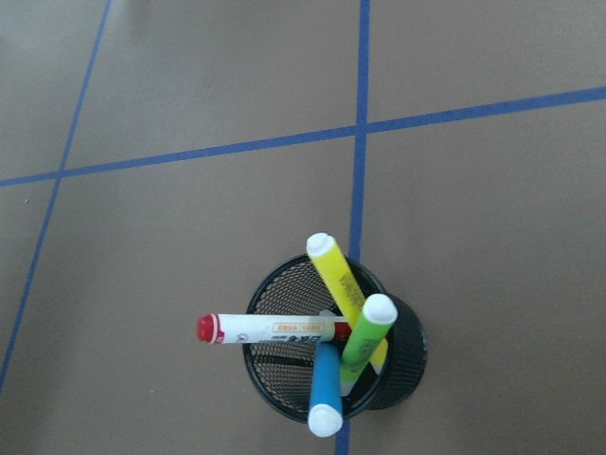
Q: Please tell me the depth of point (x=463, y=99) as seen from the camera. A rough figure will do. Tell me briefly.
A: The estimated depth of point (x=463, y=99) from the camera is 34 centimeters.
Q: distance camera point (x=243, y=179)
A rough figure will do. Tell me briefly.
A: Relative to the camera, point (x=243, y=179) sits at a depth of 42 centimeters.
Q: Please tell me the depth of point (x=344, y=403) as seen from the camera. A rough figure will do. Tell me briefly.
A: Along the camera's viewing axis, point (x=344, y=403) is 25 centimeters out.
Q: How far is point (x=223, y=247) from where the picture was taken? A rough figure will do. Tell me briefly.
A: Point (x=223, y=247) is at a depth of 40 centimeters.
